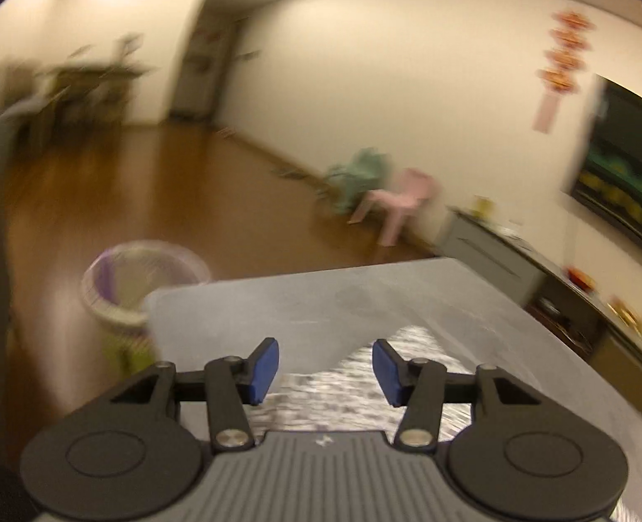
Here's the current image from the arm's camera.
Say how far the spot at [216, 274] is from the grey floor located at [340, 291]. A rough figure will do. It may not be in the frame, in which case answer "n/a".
n/a

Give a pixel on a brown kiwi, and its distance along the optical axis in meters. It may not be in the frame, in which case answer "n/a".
n/a

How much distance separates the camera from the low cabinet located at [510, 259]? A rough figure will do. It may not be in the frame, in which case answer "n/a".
1.4 meters

